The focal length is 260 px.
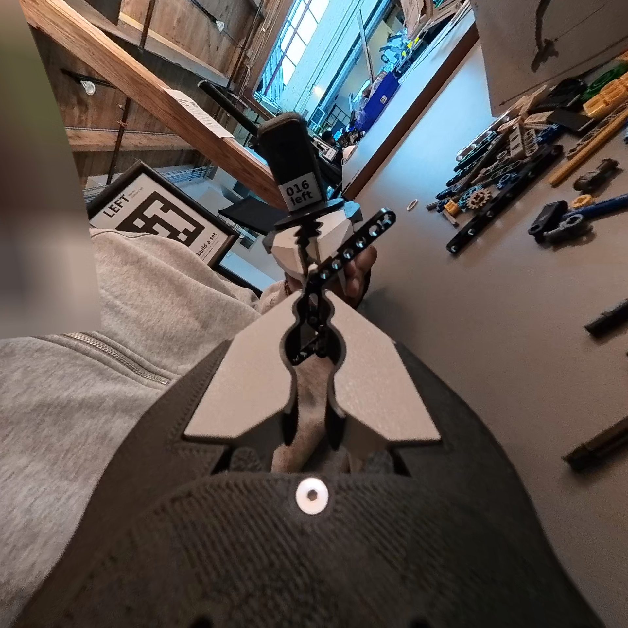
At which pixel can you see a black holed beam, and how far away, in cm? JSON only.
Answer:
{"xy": [353, 253], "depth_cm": 13.5}

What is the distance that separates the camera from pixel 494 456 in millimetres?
60

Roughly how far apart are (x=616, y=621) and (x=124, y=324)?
317 mm

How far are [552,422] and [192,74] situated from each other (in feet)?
18.992

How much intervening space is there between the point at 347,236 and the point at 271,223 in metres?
1.201

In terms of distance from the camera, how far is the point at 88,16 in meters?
1.874

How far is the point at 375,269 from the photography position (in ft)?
1.090

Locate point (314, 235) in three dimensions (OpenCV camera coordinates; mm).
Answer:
(0, -74, 247)

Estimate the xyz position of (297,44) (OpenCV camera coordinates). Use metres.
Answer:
(-0.301, -5.009, 4.893)

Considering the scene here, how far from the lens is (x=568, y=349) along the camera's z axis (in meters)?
0.107

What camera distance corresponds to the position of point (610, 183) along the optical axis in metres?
0.132

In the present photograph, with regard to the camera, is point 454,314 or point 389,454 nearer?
point 389,454

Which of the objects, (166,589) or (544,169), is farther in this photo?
(544,169)

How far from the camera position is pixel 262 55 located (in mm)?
4779

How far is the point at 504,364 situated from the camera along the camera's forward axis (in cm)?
12.5

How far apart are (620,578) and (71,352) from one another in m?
0.302

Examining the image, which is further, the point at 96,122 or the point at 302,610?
the point at 96,122

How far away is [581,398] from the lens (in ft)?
0.310
